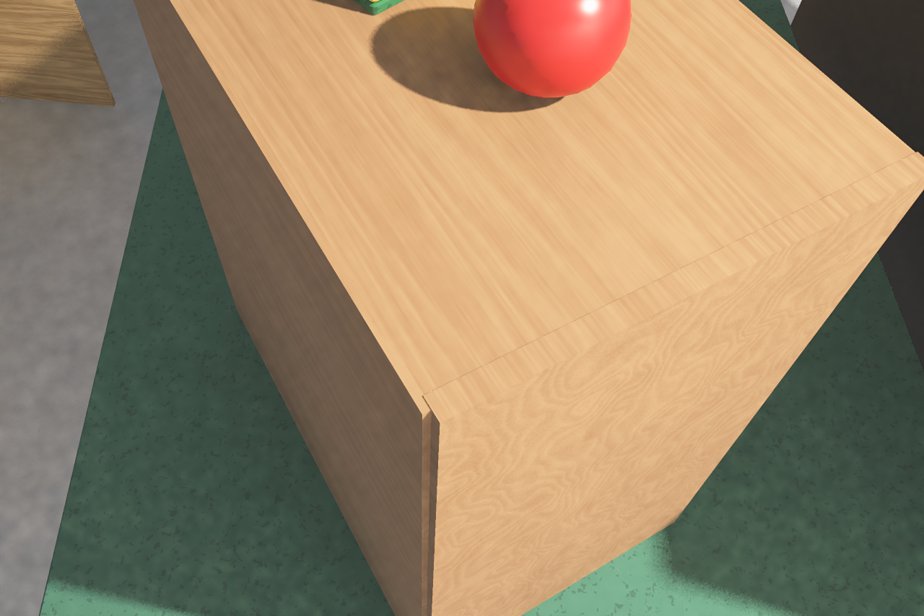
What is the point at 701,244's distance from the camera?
0.323 meters

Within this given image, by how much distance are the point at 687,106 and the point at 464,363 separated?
16.4 cm

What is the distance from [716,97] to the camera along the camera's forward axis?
36.9 cm

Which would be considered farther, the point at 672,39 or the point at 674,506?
the point at 674,506

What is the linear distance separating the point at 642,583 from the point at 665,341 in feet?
1.361

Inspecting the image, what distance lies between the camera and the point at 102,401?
29.70 inches

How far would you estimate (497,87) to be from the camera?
1.203ft

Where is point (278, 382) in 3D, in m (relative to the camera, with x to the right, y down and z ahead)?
(-0.161, 0.066, 0.734)

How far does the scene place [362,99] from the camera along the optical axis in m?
0.359

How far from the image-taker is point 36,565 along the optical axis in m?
1.521

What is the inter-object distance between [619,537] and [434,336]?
394mm

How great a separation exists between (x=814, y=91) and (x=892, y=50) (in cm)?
65.9

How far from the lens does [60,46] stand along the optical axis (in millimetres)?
2014

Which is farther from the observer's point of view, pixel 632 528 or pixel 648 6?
pixel 632 528

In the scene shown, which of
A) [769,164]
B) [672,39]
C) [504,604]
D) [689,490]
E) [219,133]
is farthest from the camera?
[689,490]

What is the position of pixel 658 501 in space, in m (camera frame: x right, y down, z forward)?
(0.141, 0.139, 0.600)

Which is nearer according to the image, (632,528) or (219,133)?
(219,133)

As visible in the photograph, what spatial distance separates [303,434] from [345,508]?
0.090 metres

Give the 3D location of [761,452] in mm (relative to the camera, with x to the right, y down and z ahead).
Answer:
(269, 130, 753)

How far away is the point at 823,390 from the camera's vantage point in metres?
0.791

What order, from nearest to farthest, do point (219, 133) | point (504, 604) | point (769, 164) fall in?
point (769, 164) → point (219, 133) → point (504, 604)

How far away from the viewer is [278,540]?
691 millimetres

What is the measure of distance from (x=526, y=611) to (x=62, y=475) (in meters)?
1.262
